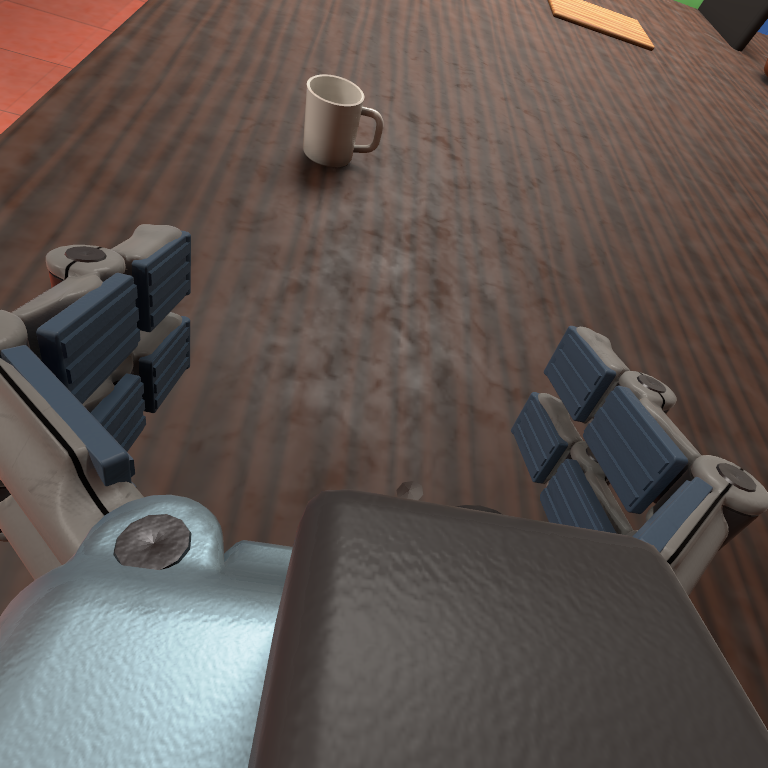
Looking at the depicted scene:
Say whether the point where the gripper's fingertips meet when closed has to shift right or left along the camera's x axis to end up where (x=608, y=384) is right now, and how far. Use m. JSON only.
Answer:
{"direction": "right", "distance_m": 0.067}

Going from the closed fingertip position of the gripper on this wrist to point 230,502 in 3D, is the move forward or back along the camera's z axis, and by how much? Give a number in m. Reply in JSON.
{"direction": "forward", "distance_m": 0.236}

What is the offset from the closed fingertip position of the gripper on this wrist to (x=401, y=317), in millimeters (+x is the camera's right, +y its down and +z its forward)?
(25, -70, 401)

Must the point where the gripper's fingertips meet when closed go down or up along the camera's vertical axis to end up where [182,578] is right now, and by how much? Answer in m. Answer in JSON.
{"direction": "down", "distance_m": 0.034}

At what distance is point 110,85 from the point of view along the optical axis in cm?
66.2

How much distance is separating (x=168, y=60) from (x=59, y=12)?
2.23 m

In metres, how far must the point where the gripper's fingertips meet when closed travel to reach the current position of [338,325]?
0.38

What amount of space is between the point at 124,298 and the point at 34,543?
51mm

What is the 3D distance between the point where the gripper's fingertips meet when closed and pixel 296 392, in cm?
32.2

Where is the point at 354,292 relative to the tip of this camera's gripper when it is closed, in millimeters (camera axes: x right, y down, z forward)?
(-34, -102, 404)

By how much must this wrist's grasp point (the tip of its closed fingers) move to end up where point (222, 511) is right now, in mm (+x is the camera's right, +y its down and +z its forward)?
(-136, 123, 230)

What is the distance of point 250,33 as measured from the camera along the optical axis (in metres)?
0.85

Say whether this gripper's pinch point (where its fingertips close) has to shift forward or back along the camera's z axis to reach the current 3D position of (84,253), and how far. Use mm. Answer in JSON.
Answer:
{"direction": "back", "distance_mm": 50}

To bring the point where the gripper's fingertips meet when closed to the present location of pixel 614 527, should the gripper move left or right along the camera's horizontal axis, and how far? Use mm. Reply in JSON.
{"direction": "right", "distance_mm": 66}

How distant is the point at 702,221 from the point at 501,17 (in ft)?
2.87

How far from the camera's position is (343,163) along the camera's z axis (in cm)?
68.3

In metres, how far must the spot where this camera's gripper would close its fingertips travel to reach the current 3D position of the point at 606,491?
0.08

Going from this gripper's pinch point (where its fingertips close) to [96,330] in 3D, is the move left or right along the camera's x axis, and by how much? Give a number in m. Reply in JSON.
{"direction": "left", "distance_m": 0.054}

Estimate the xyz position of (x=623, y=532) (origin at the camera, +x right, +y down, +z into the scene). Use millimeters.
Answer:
(64, 40, 117)

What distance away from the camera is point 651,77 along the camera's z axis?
1294mm
